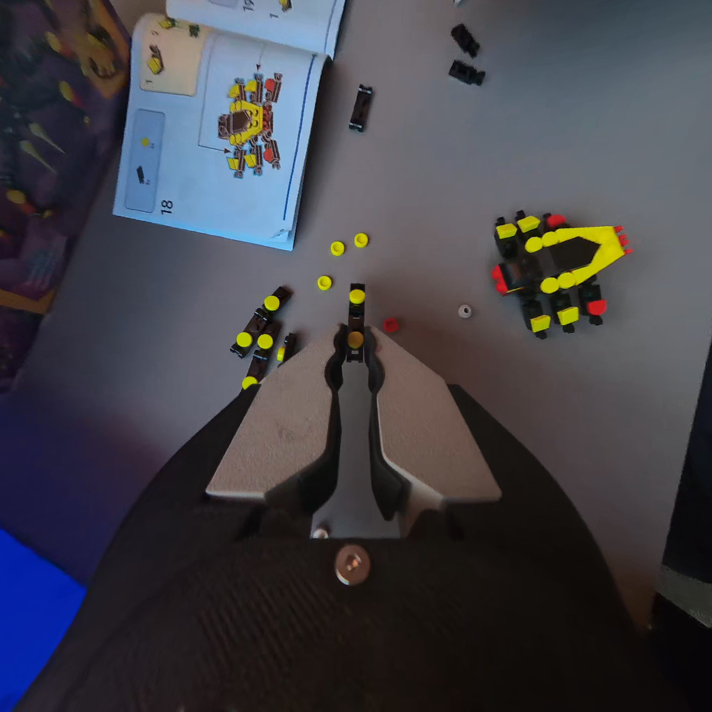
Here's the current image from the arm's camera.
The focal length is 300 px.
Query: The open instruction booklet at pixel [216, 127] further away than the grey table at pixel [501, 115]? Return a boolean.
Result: false
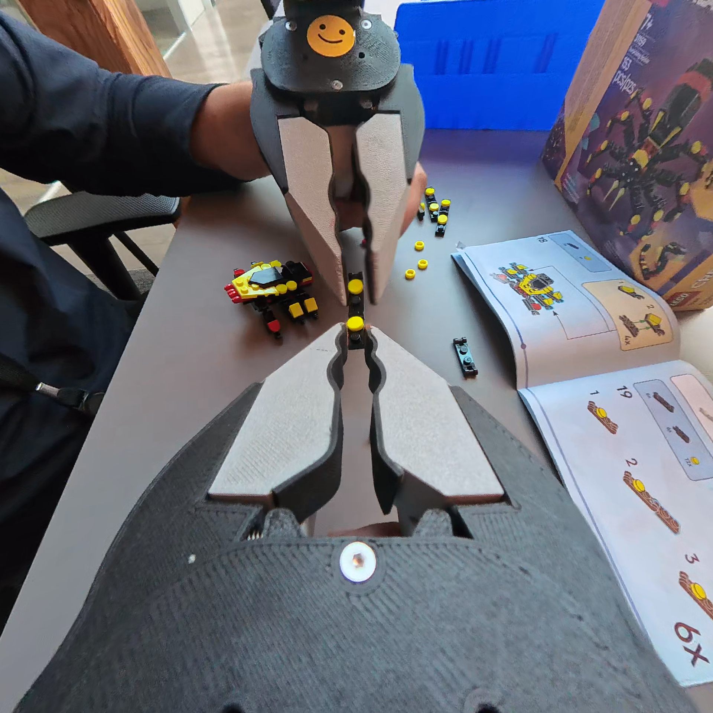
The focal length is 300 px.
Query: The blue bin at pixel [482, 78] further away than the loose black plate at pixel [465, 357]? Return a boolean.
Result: true
